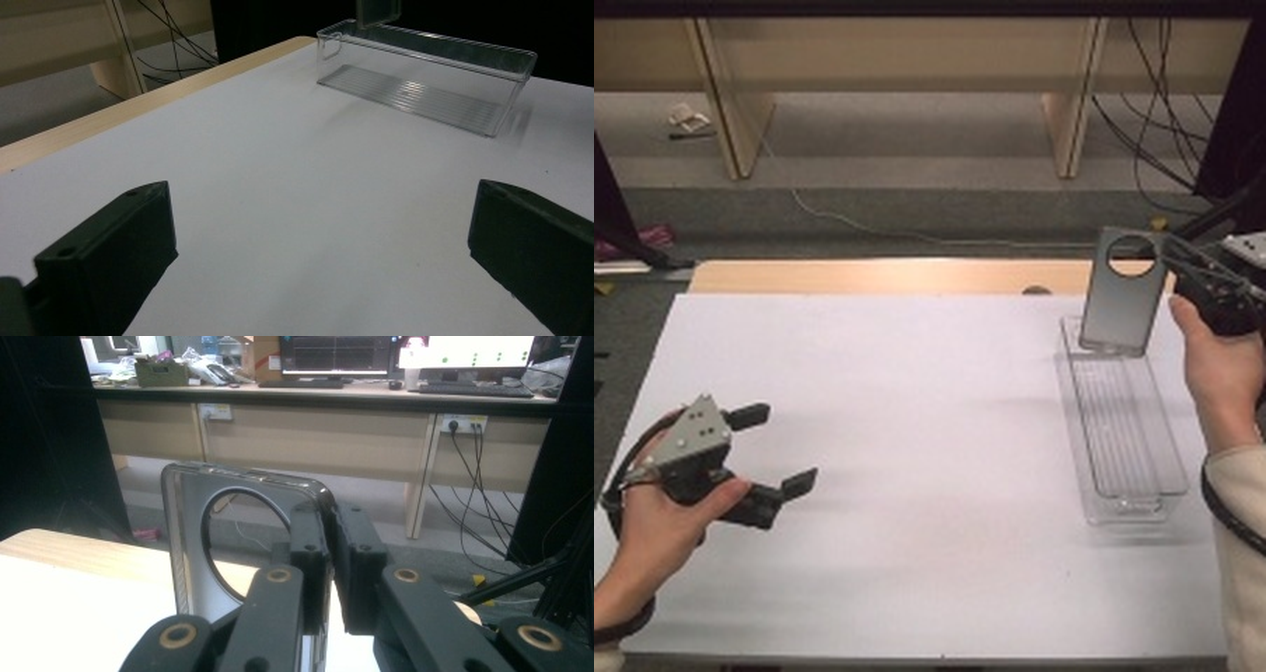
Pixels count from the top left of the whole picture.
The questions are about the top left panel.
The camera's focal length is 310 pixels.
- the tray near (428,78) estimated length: 254 millimetres
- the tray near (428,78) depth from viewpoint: 378 millimetres
